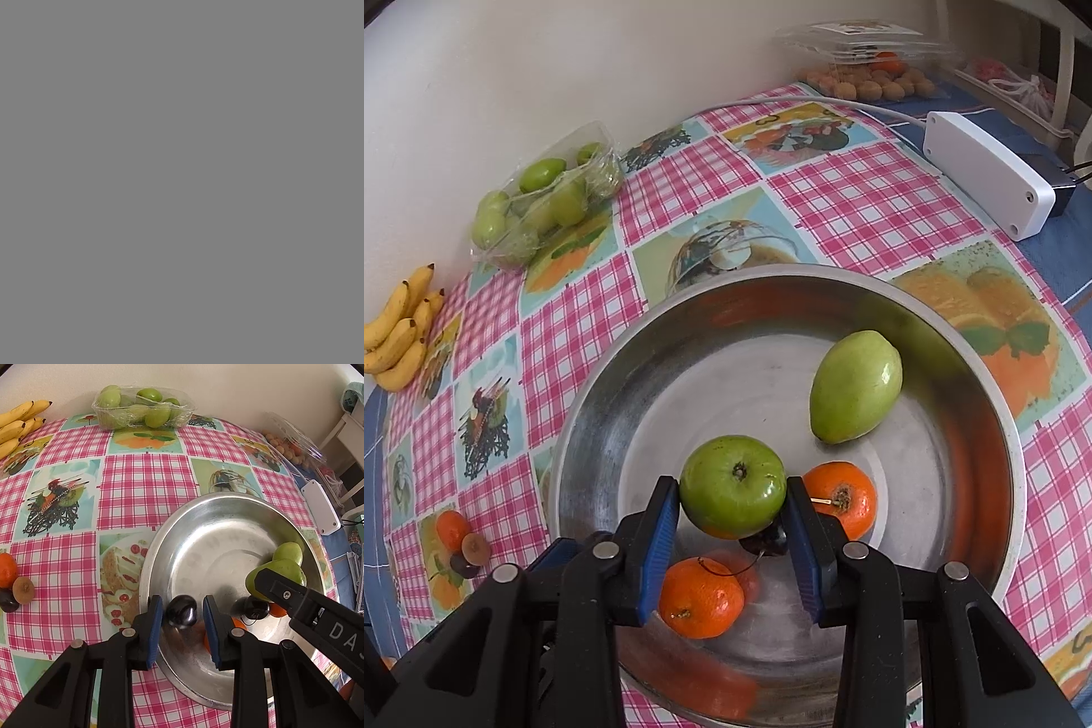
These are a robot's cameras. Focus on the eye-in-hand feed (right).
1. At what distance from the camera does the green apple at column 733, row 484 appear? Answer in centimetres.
about 10 cm
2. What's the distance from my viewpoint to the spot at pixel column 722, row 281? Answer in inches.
about 7 in
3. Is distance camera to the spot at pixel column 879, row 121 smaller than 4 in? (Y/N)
N
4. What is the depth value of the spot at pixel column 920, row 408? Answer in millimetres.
about 152 mm
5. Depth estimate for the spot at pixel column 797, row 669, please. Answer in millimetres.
about 118 mm
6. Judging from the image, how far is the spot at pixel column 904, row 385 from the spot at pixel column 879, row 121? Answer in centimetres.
about 27 cm
